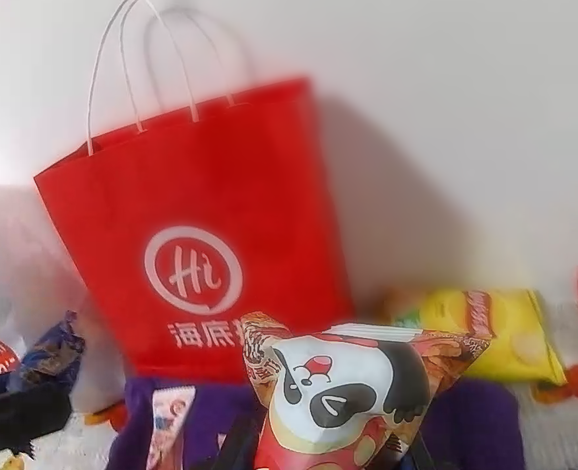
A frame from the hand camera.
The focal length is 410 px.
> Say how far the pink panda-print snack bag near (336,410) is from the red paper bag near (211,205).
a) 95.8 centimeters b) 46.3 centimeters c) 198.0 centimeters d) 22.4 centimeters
d) 22.4 centimeters
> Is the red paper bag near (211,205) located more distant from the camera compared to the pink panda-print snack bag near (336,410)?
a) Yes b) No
a) Yes
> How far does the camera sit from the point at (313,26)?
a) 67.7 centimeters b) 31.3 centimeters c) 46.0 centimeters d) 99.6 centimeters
b) 31.3 centimeters
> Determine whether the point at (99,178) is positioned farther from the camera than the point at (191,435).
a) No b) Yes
a) No
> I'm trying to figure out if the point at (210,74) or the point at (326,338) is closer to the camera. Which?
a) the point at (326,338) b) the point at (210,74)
a) the point at (326,338)
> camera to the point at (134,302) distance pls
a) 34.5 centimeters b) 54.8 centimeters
a) 34.5 centimeters
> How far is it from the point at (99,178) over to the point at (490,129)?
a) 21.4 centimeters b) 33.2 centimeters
b) 33.2 centimeters
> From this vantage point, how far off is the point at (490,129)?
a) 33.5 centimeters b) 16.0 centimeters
a) 33.5 centimeters
